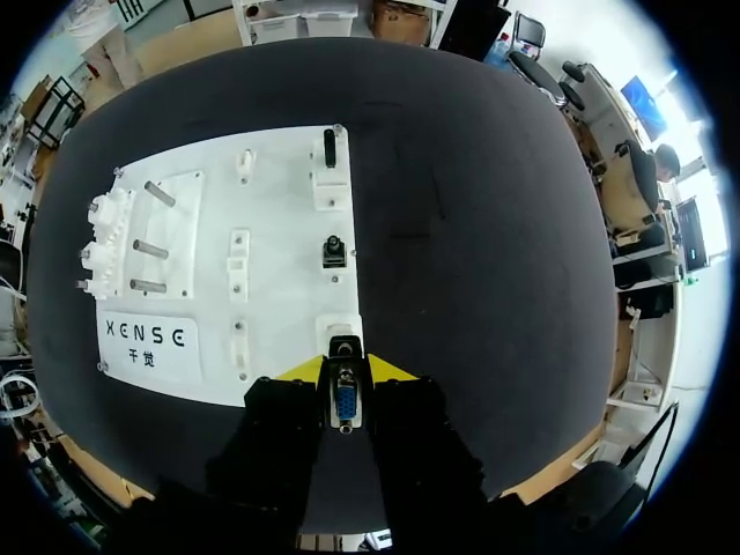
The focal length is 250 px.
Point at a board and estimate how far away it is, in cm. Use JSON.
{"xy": [279, 230], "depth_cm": 18.9}
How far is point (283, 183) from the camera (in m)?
0.195
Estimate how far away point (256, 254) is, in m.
0.184
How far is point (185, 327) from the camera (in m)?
0.167
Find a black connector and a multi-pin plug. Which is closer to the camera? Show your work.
Black connector: pixel (333, 250), depth: about 16.8 cm
Multi-pin plug: pixel (345, 404), depth: about 9.3 cm
Compare the depths: 9.3 < 16.8
Closer: multi-pin plug
